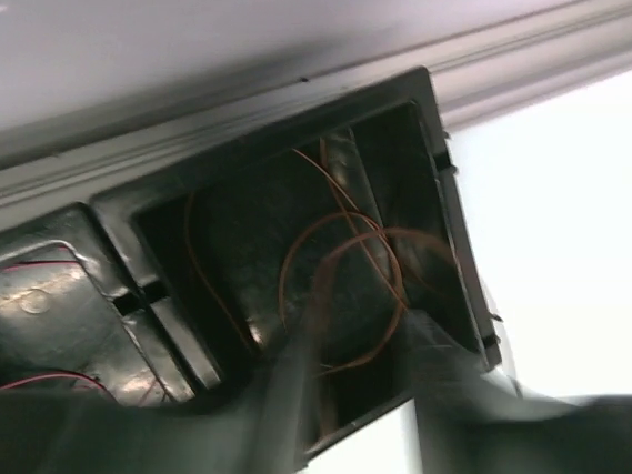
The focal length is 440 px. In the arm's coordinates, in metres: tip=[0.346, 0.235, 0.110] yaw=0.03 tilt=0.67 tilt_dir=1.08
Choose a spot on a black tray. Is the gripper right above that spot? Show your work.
Black tray: at (242, 199)
Where the gripper would land: (294, 234)
Error right in the image ≈ -0.024 m
Error up in the image ≈ 0.022 m
Image right, in the arm's axes = (cos(yaw), sin(yaw)) = (cos(0.03), sin(0.03)) = (1.000, 0.030)
Image up, in the arm's axes = (-sin(yaw), cos(yaw)) = (-0.030, 1.000)
Move = error right × image right + error up × image up = -0.024 × (1.000, 0.030) + 0.022 × (-0.030, 1.000) = (-0.025, 0.021) m
Goal = tip + move = (0.346, 0.235) + (-0.025, 0.021) = (0.321, 0.256) m
Length of the move = √((-0.025)² + 0.021²) = 0.033 m
Lined up (within 0.02 m)? 0.033 ≥ 0.02, so no
